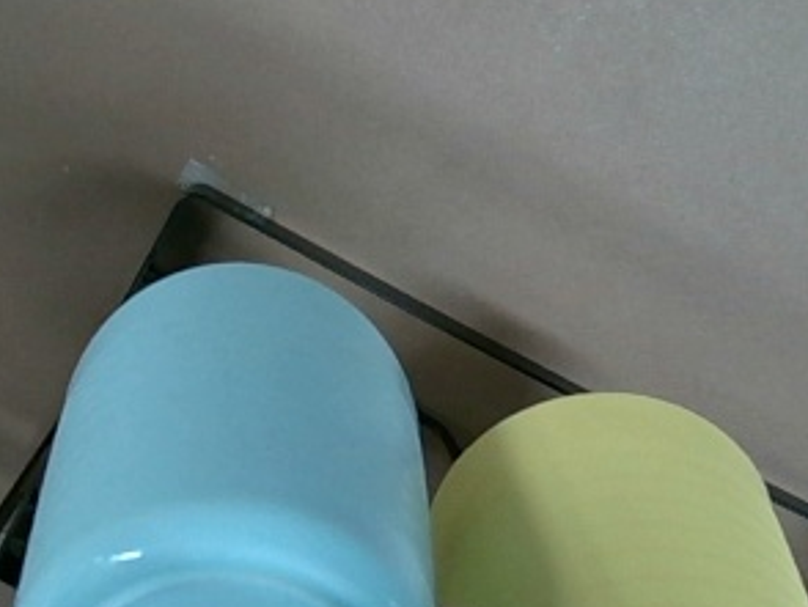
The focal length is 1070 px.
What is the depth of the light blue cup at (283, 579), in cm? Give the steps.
Physical span: about 5.4 cm
Opposite edges: (20, 579), (432, 579)
Span in pixels = 432 - 20 = 412 px
Distance from the camera = focal length * physical span / span in pixels = 1070 * 5.4 / 412 = 14.0 cm
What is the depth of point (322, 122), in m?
0.291
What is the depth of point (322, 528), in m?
0.134
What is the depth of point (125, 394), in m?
0.167
